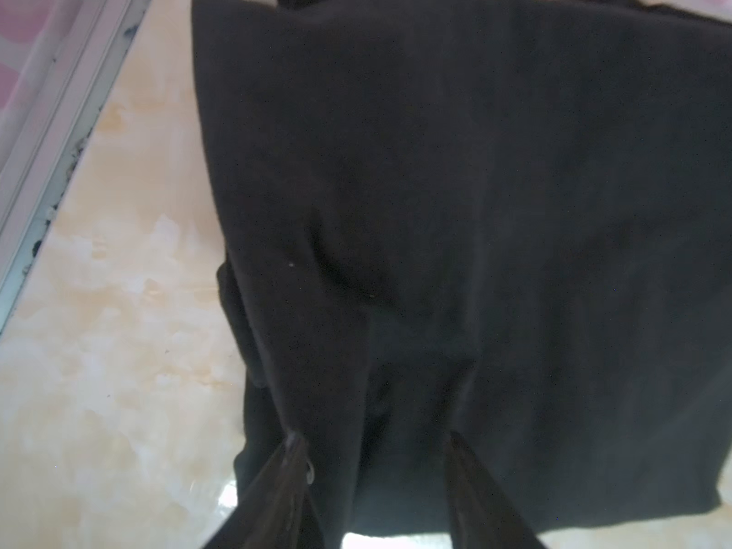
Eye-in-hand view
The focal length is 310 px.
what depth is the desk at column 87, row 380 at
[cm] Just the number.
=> 14.9
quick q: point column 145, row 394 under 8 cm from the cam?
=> no
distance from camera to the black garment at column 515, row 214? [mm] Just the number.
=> 136
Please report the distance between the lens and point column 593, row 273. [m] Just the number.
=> 0.138
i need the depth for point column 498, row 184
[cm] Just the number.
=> 13.2
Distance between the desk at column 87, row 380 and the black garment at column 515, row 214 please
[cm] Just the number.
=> 21.1
